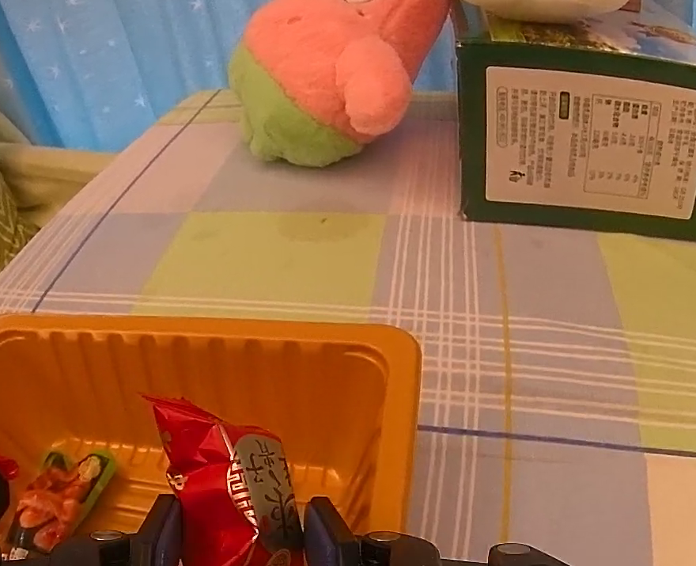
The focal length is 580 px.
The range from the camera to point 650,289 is 0.342 meters.
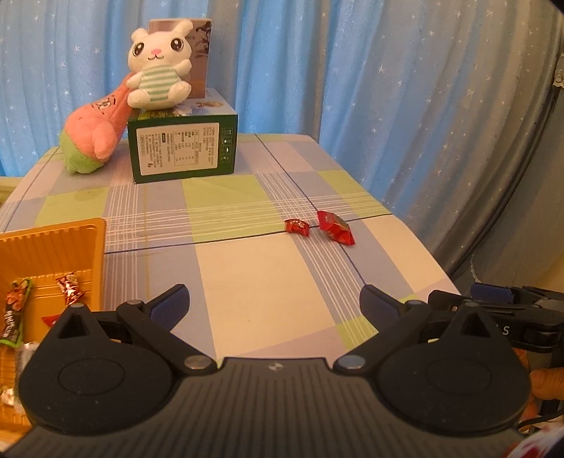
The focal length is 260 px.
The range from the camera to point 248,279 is 0.338 meters.
